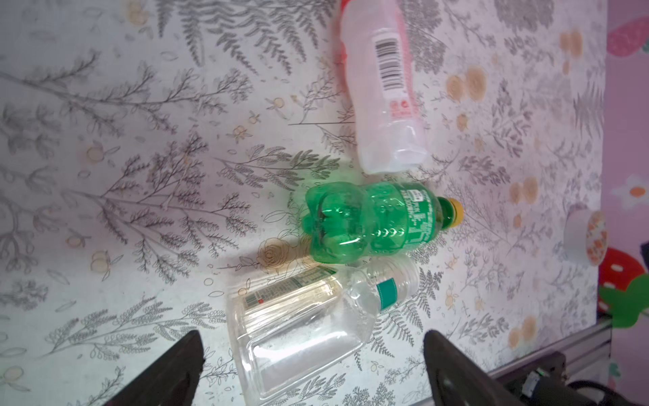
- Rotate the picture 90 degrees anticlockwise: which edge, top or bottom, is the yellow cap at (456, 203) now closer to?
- top
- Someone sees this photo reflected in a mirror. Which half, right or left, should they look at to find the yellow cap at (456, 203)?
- left
